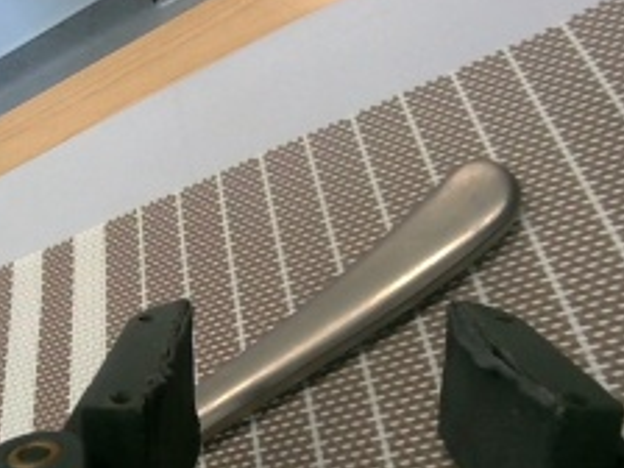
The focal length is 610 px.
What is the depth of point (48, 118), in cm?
25.9
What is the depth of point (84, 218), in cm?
18.2
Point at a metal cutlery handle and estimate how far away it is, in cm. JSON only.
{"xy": [458, 224], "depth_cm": 12.1}
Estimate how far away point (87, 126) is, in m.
0.244
